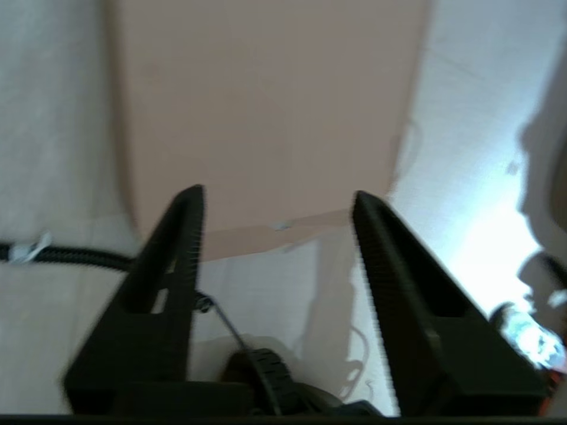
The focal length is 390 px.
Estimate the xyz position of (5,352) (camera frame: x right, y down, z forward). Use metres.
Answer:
(-0.363, 0.184, 0.463)

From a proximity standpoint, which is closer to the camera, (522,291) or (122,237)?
(122,237)

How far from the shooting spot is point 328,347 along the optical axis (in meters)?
0.780

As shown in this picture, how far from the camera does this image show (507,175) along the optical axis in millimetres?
897

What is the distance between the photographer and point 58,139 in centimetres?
42.1

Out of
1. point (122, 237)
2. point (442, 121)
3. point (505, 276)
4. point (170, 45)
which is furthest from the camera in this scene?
point (505, 276)

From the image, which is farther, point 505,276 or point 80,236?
point 505,276

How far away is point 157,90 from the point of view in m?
0.368

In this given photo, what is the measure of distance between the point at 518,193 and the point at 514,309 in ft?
1.220

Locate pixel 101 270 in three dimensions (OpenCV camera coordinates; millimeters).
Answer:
(-245, 78, 493)

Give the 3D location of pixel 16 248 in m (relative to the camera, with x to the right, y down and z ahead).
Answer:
(-0.317, 0.042, 0.425)

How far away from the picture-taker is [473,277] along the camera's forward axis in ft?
3.177

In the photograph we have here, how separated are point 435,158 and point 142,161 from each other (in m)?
0.575

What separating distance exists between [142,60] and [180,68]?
0.120 feet

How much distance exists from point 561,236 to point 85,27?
1.250 meters

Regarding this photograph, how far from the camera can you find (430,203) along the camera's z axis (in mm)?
796

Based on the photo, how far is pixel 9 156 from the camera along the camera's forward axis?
0.401 m

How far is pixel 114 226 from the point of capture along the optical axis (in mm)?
487

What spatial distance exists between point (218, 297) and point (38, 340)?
0.851 ft

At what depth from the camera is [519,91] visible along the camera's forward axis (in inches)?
32.43

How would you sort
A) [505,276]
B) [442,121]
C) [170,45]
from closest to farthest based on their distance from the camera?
[170,45]
[442,121]
[505,276]

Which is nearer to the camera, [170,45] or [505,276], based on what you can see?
[170,45]

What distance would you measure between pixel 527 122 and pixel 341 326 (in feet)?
1.938
